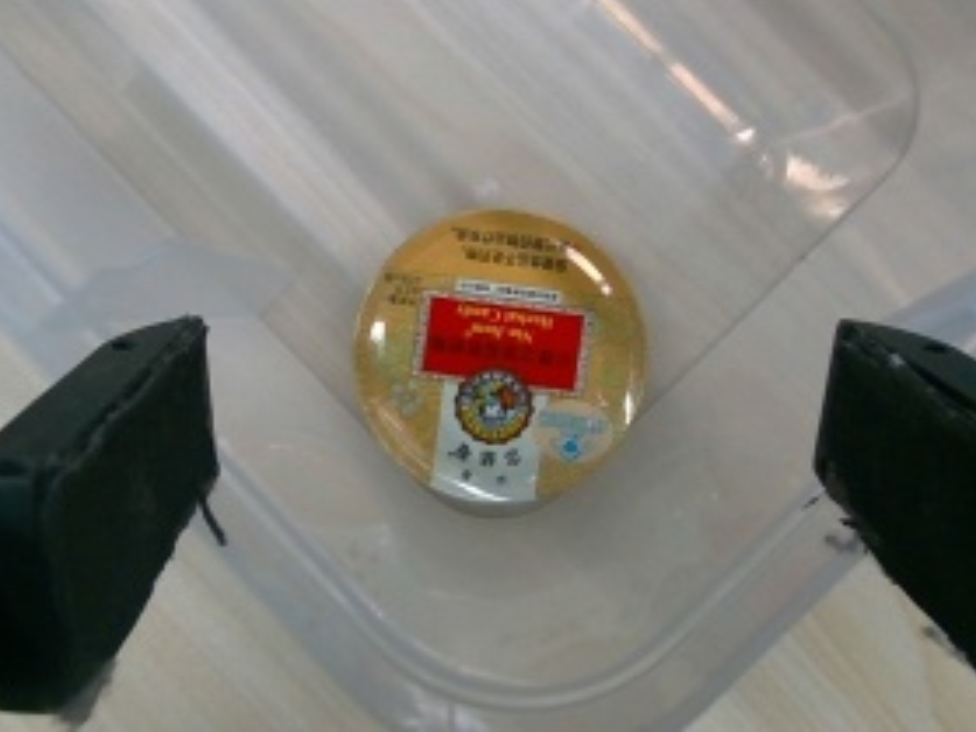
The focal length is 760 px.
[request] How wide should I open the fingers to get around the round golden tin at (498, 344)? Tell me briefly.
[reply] Just about 0.068 m.
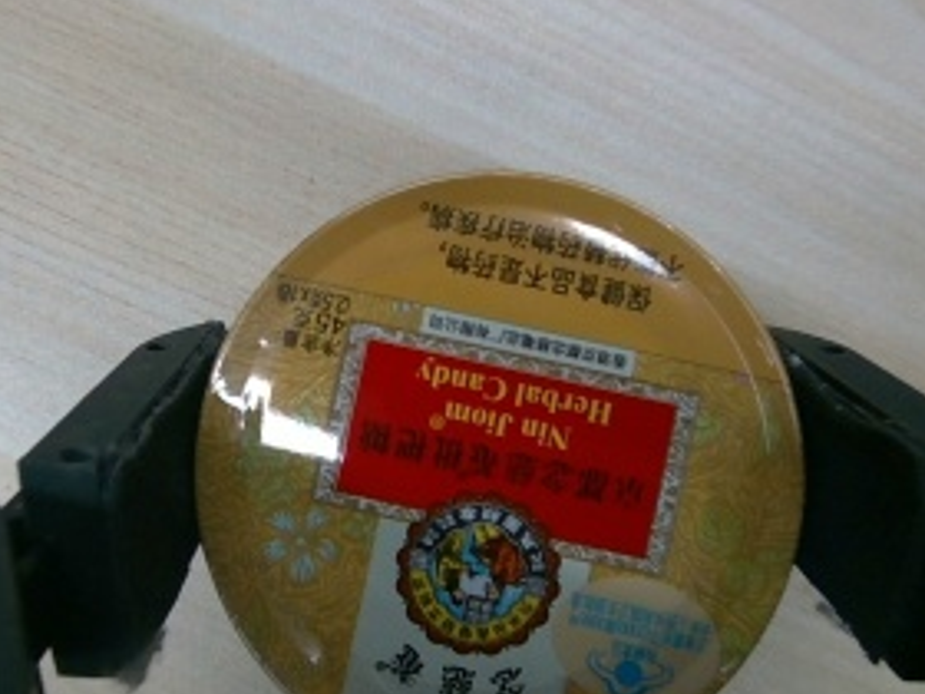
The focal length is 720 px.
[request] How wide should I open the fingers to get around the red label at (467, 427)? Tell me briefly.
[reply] Just about 0.012 m.
